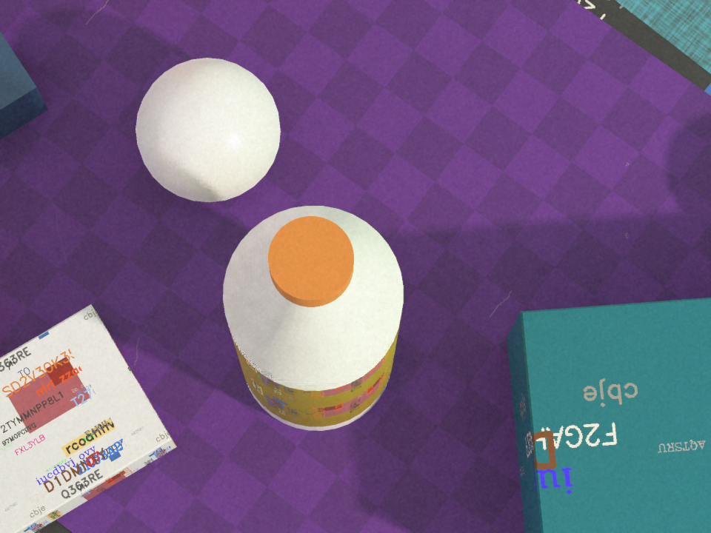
how far away is the bottle at pixel (314,315) from the camera in this shot
[1] 71.3 centimetres [2] 282.5 centimetres [3] 141.9 centimetres [4] 562.4 centimetres
1

Camera-wise, pixel (334,336) or the ball at pixel (208,129), which is closer?
[1] the ball at pixel (208,129) [2] pixel (334,336)
2

Which one is less deep in the scene, pixel (672,423) or pixel (654,3)?
[1] pixel (654,3) [2] pixel (672,423)
2

